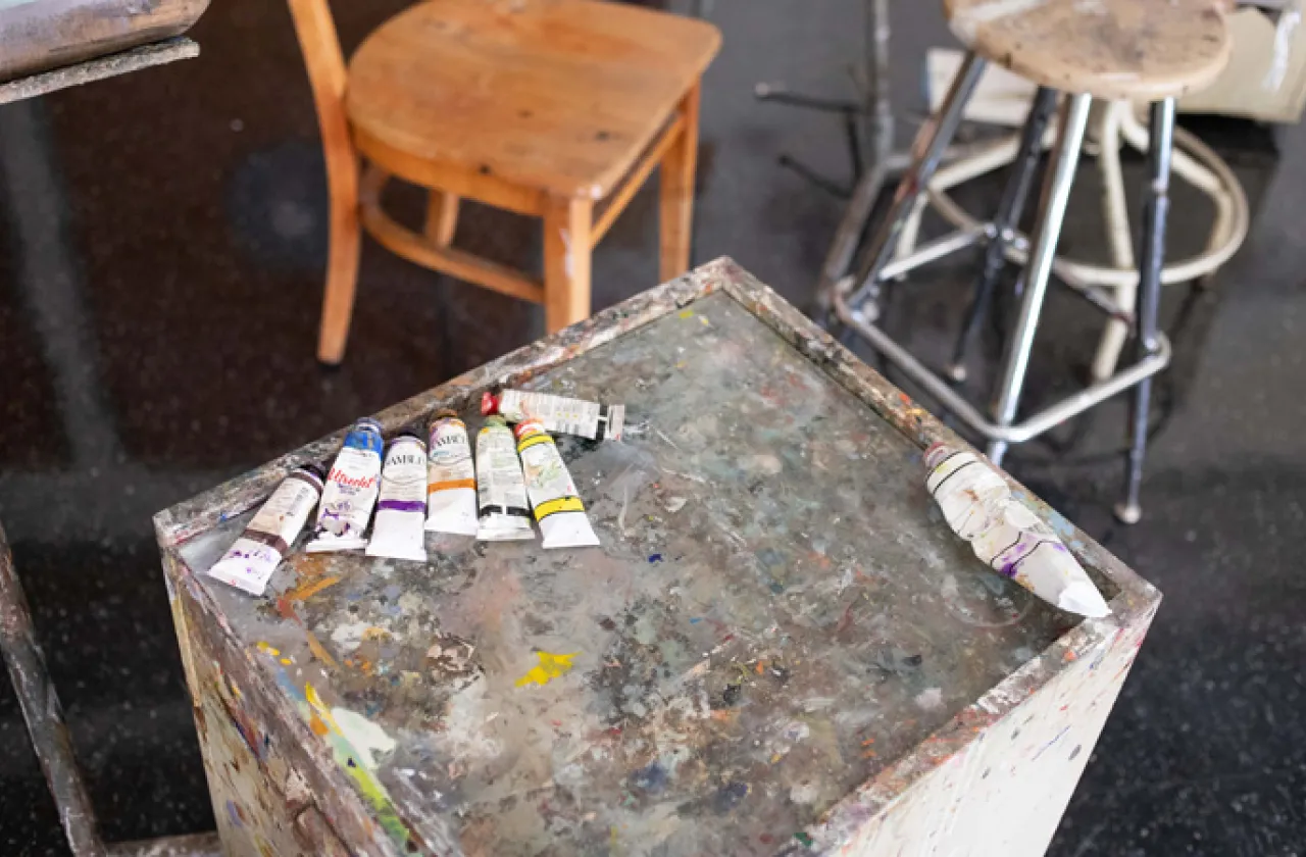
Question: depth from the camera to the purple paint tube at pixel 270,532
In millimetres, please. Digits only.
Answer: 1303

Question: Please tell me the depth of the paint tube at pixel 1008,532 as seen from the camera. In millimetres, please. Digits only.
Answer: 1335

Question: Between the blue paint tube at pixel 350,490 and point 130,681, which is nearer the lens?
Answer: blue paint tube at pixel 350,490

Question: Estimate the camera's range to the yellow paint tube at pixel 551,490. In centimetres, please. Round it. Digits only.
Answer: 136

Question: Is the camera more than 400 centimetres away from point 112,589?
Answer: No

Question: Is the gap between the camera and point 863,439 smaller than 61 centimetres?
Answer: No

